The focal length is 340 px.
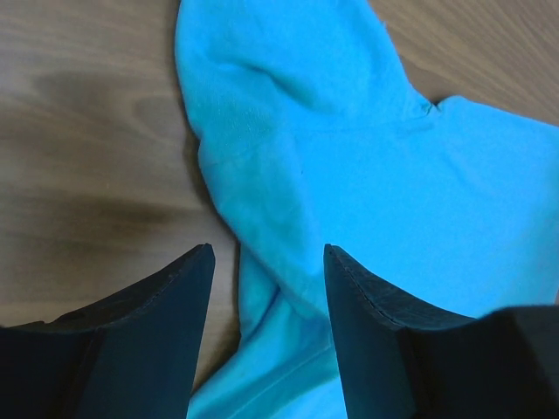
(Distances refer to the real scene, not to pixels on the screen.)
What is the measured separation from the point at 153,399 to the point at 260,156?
115 millimetres

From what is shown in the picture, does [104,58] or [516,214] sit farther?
[516,214]

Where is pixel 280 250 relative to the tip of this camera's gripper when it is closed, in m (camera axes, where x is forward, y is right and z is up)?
(0.036, 0.005, -0.003)

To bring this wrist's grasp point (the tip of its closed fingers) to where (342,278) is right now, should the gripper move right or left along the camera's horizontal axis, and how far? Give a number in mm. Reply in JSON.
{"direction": "right", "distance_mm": 25}

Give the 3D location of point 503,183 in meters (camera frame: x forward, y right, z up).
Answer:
(0.337, 0.221, 0.031)

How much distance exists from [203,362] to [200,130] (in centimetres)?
12.9

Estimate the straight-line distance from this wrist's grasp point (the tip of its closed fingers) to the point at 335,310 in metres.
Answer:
0.039

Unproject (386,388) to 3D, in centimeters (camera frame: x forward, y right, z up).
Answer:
(6.7, 2.1, -3.5)

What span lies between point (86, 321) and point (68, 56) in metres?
0.113

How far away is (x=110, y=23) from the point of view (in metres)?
0.137

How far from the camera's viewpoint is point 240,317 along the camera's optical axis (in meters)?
0.198

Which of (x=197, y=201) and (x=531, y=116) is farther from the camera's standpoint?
(x=531, y=116)

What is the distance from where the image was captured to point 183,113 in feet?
0.524

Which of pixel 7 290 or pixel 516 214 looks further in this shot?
pixel 516 214

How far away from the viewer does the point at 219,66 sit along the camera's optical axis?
15.7cm

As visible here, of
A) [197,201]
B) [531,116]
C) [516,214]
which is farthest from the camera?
[516,214]

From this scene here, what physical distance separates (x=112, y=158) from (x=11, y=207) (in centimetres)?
4.2

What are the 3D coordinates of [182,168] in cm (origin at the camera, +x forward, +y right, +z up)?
(16.5, -4.8, 2.2)

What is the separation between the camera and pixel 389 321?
0.224 ft

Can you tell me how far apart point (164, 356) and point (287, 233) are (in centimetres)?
10.5

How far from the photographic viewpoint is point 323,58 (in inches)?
7.03

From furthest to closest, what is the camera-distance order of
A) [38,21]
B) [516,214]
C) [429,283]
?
[516,214] → [429,283] → [38,21]

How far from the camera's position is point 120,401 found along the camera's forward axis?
0.069 meters

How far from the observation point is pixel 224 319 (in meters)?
0.197

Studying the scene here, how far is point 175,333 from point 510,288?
1.430 feet

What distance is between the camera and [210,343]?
0.195 meters

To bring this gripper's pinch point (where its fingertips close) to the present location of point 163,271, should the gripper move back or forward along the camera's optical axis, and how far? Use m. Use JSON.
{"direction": "back", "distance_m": 0.040}
